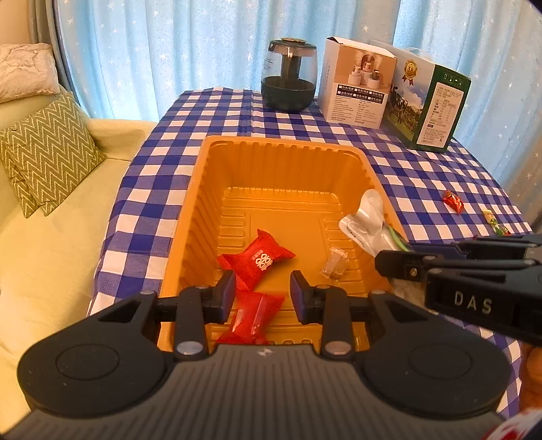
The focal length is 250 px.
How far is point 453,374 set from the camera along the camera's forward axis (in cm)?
4.0

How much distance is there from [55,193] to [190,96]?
654mm

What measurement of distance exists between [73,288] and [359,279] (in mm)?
726

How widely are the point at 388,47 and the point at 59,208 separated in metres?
1.168

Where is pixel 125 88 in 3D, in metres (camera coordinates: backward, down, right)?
(-0.889, -0.554, -0.607)

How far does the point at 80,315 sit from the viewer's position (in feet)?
1.708

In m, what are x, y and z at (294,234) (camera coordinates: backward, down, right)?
(-0.296, 0.024, 0.035)

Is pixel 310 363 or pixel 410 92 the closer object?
pixel 310 363

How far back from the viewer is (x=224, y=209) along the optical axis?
0.314 metres

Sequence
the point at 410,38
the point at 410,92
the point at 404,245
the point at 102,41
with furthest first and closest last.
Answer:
the point at 102,41 → the point at 410,38 → the point at 410,92 → the point at 404,245

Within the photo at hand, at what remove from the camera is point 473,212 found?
356mm

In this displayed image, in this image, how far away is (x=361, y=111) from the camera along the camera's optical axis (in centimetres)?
50.3

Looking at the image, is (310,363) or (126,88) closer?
(310,363)

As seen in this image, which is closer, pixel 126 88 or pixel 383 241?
pixel 383 241

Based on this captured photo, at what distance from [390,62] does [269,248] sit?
0.470 meters

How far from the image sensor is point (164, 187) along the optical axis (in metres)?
0.332

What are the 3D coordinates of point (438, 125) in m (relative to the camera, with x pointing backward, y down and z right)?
(-0.435, -0.195, 0.385)

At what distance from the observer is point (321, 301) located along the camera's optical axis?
9.7cm

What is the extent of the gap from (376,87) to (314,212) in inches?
13.84

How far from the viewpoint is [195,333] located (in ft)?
0.217

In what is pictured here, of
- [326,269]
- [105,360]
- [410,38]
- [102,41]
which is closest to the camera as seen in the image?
[105,360]

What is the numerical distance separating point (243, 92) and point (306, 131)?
0.836 feet

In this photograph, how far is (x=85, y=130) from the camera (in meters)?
0.835
